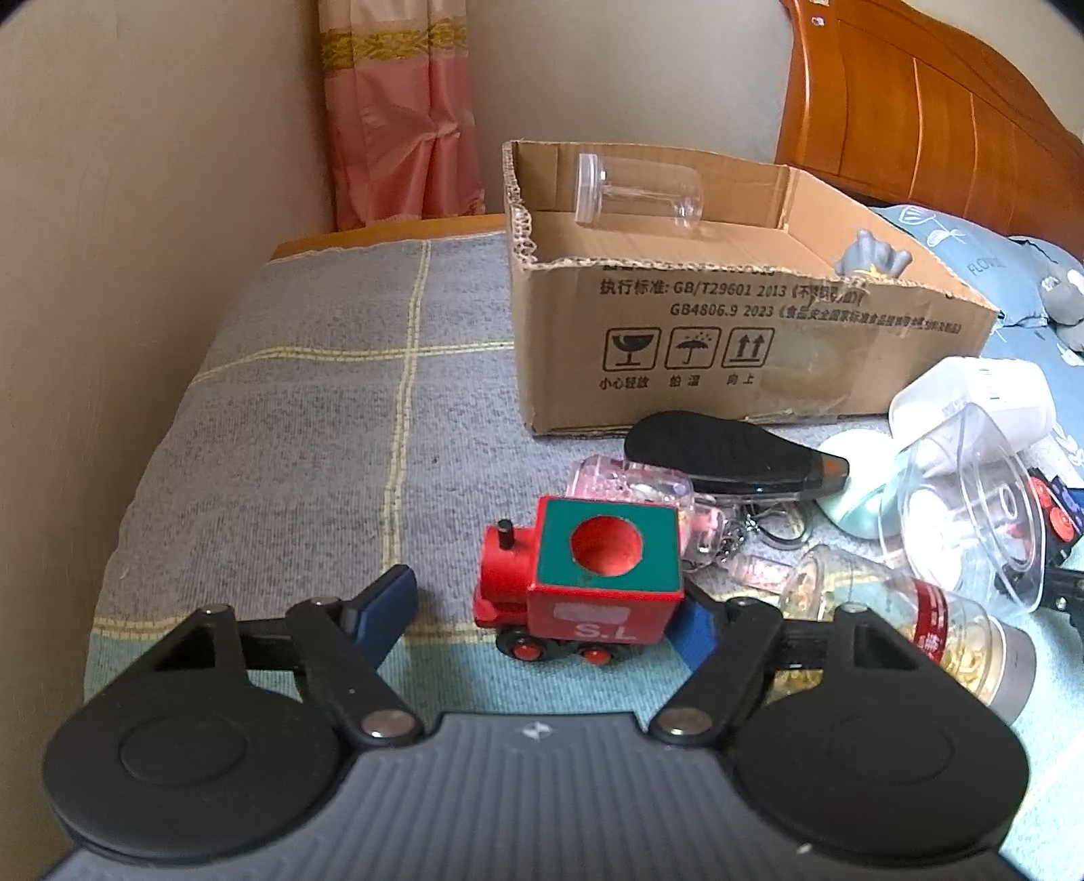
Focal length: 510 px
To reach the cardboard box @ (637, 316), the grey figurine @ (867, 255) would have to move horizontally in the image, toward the left.
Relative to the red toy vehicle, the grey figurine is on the right in the image.
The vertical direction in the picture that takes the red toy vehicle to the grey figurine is up.
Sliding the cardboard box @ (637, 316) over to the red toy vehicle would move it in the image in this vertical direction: down.
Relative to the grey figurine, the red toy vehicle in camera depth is closer.
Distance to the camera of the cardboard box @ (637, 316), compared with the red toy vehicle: farther.
